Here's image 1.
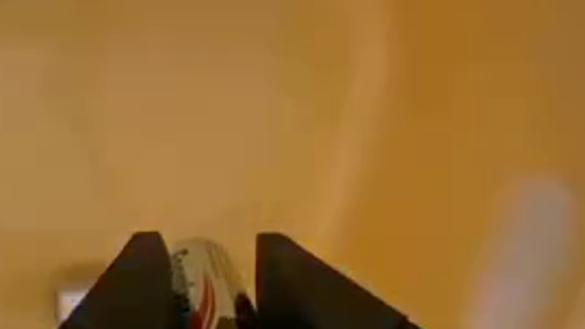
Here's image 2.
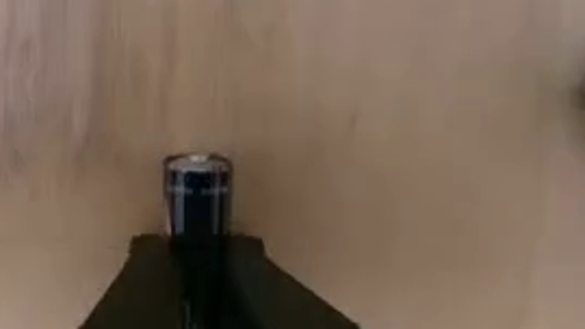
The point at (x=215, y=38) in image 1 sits 18.6 cm from the camera.
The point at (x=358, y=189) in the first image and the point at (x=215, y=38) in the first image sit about 7.3 cm from each other.
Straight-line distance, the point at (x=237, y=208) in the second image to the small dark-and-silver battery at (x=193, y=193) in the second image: 0.8 cm.
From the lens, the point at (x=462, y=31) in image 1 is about 22.2 cm away.
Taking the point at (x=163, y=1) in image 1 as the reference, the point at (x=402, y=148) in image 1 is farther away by 5.8 cm.
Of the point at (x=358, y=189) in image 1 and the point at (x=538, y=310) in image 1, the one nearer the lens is the point at (x=358, y=189) in image 1.
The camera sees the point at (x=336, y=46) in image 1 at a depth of 20.4 cm.
